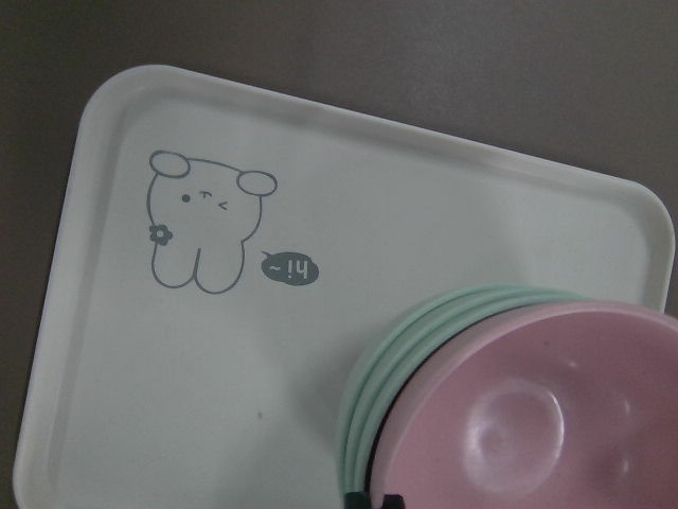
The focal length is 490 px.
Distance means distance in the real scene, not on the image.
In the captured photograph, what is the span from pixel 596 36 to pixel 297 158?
0.179 m

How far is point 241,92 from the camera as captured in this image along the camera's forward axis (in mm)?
230

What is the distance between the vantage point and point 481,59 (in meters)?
0.256

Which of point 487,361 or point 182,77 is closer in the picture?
point 487,361

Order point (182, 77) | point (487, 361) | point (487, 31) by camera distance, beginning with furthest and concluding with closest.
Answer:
point (487, 31)
point (182, 77)
point (487, 361)

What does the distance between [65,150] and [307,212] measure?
11.3cm

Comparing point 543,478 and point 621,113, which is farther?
point 621,113

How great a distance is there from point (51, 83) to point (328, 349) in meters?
0.177

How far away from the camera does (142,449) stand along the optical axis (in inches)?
9.04

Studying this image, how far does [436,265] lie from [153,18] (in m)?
0.180

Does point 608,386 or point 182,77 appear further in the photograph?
point 182,77

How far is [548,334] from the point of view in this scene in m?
0.189

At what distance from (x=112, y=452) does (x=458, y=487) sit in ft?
0.512

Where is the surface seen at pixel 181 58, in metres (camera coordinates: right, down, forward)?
(-0.074, -0.093, 0.230)

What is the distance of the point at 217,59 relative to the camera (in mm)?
233

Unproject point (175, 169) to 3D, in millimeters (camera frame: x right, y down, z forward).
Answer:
(-76, -41, 229)

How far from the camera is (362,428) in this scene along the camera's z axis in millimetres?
182

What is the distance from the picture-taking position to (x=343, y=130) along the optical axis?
242mm

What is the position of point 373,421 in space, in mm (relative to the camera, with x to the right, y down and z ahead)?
(12, 58, 175)

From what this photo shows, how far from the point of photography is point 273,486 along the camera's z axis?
9.48 inches

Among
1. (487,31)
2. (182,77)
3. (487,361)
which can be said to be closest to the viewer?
(487,361)

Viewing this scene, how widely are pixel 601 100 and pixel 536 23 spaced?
5.5 cm

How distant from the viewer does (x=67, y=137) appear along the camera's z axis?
0.222m
